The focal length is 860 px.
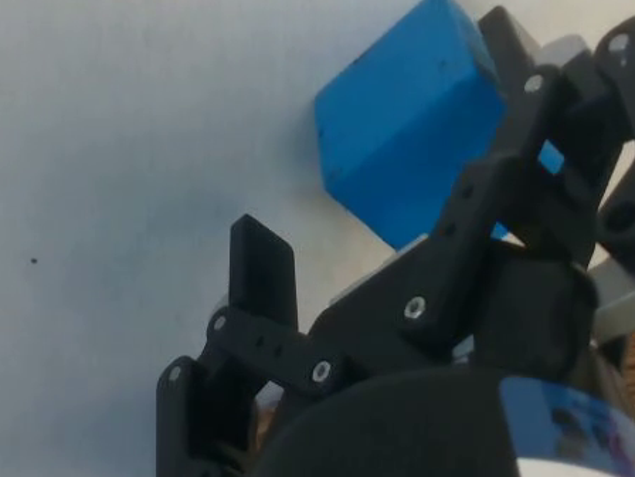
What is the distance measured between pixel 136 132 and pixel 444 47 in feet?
0.340

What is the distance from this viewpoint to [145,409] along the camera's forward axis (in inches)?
13.97

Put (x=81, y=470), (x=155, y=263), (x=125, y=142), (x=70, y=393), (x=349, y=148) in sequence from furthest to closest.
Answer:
1. (x=81, y=470)
2. (x=70, y=393)
3. (x=155, y=263)
4. (x=125, y=142)
5. (x=349, y=148)

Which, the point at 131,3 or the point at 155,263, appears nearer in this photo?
the point at 131,3

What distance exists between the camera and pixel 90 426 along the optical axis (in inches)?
14.15

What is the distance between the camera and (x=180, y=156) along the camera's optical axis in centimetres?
28.0

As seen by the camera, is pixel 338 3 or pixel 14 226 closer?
pixel 338 3

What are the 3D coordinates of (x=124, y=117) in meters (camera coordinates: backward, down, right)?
(-0.270, -0.038, -0.061)

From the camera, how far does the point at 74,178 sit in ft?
0.929

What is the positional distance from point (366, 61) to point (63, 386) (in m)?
0.185

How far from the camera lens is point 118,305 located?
1.046 ft

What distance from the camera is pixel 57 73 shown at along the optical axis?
0.260m

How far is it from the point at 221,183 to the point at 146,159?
1.02 inches

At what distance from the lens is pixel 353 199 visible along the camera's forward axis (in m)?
0.229

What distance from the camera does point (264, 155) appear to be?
28.2 cm

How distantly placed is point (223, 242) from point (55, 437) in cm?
13.0

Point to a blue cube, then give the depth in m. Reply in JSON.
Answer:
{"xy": [404, 112], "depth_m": 0.221}

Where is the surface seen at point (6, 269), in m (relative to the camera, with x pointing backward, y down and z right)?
(-0.305, 0.011, -0.112)
